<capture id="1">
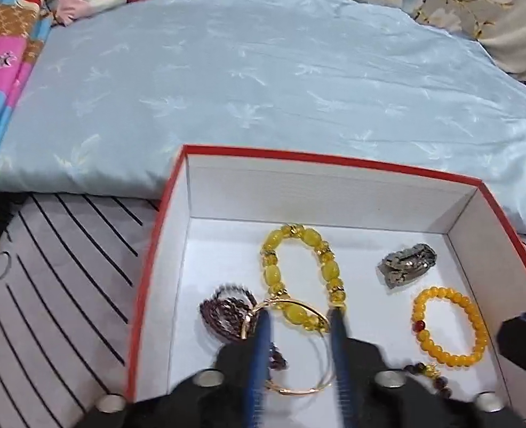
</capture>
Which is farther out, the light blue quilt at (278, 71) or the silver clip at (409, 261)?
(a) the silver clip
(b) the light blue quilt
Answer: b
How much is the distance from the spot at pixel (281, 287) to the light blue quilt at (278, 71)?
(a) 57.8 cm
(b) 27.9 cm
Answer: b
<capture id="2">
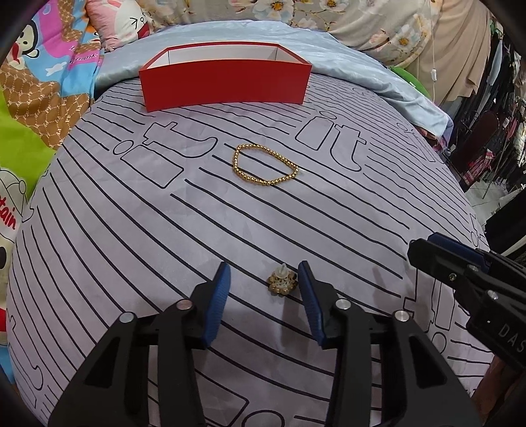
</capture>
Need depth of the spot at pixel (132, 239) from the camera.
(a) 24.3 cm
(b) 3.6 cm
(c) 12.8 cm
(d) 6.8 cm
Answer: c
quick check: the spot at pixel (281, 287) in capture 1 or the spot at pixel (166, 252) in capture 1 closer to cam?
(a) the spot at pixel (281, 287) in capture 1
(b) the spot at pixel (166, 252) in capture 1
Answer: b
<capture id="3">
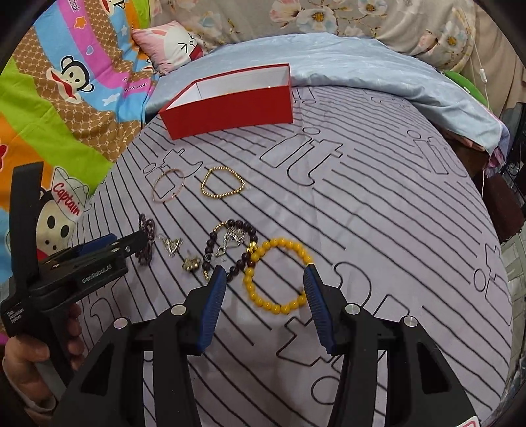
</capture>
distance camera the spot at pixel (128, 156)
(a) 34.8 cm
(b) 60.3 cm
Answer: a
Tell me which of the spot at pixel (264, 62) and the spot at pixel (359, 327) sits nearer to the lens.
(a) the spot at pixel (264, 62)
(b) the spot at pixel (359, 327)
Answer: b
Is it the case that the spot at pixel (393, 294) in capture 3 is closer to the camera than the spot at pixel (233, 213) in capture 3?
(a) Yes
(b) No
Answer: a
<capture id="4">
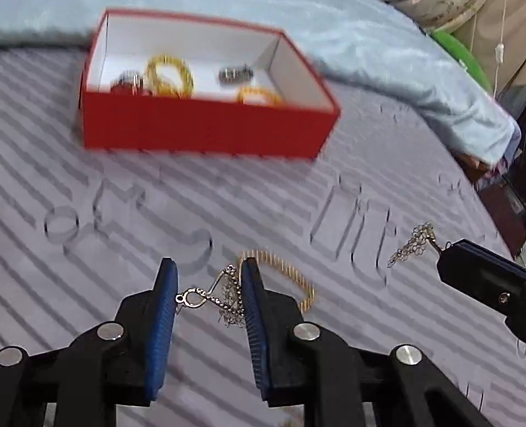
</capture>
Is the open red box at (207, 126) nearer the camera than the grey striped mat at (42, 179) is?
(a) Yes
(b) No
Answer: b
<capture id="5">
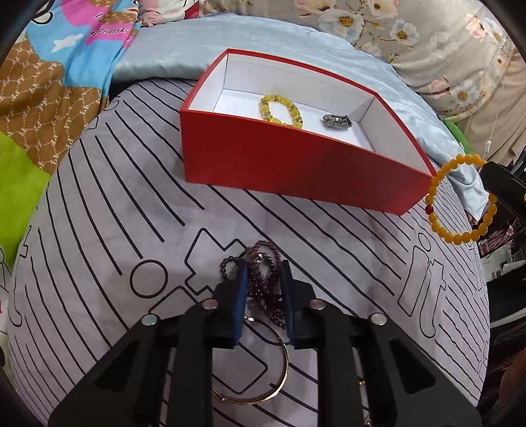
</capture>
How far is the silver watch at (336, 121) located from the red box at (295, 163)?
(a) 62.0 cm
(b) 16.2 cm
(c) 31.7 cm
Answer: b
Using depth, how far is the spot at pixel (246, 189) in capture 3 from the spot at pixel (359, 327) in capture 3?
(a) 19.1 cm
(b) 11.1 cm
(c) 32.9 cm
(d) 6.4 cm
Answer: a
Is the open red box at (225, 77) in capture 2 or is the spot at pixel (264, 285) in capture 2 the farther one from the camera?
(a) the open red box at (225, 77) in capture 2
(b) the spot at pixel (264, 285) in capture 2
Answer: a
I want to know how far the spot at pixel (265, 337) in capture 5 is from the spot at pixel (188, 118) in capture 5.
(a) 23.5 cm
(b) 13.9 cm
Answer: b
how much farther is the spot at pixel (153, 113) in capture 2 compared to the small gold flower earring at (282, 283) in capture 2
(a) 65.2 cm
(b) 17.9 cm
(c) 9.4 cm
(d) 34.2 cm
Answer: c
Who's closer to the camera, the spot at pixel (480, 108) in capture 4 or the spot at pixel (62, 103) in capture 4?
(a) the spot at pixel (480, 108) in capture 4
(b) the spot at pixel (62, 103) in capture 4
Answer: b
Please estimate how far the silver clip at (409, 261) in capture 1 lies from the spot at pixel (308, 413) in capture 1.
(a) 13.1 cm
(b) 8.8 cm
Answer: a
